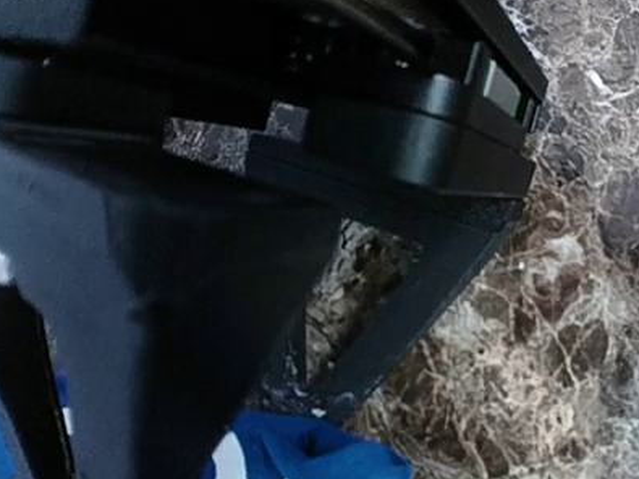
The distance between the camera and pixel (408,170) comes out to seven centimetres.
The depth of pixel (622,73) exceeds that of pixel (380,216) by four centimetres.
In this image, the depth of pixel (410,330) is roughly twelve centimetres.
From the lens, pixel (450,360) is about fourteen centimetres away.
Checking pixel (236,133) against pixel (602,237), the farther from the camera turns out to be pixel (236,133).
